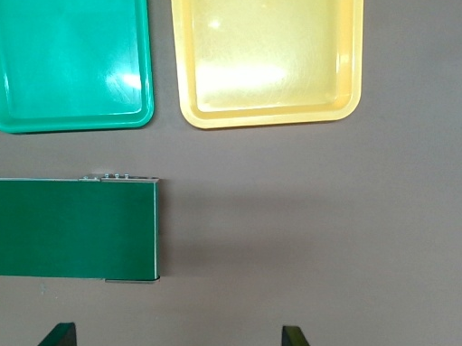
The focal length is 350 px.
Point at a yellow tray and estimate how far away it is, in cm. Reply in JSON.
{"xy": [267, 55], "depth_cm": 52.2}
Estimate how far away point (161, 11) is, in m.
0.512
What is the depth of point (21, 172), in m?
0.568
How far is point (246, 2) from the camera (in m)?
0.506
